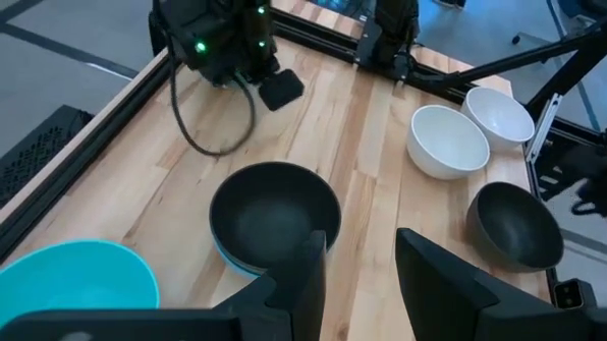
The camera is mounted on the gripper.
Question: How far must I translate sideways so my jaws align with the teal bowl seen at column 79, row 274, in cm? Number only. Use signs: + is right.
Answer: -27.3

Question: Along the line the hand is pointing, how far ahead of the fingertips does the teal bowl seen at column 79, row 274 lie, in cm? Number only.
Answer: 19.4

